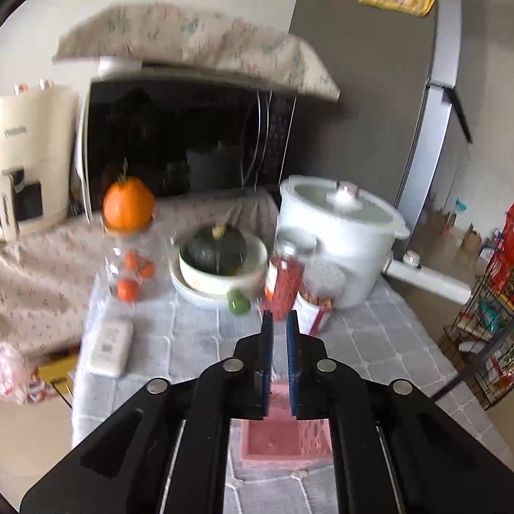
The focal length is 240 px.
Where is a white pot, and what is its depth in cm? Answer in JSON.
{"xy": [341, 237], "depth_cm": 34.8}
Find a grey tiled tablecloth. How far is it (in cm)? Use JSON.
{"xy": [381, 356], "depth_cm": 36.0}
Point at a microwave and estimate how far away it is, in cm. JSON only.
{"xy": [179, 135], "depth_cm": 37.9}
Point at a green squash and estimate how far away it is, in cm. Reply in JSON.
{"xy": [217, 253], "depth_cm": 36.8}
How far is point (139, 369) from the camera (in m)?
0.260
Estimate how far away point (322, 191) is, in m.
0.446
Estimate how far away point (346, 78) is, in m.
0.548
